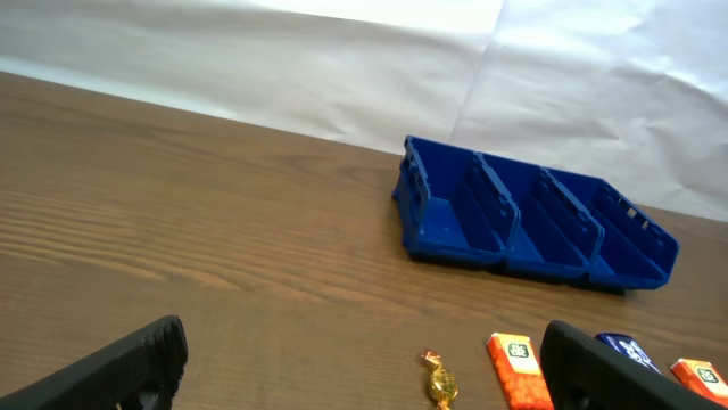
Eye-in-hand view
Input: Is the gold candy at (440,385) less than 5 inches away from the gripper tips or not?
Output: No.
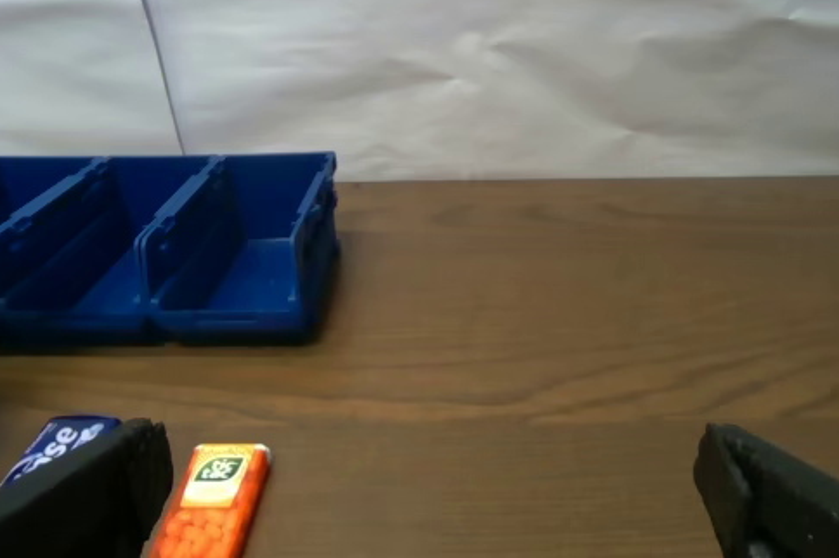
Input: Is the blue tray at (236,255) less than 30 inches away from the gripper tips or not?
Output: Yes.
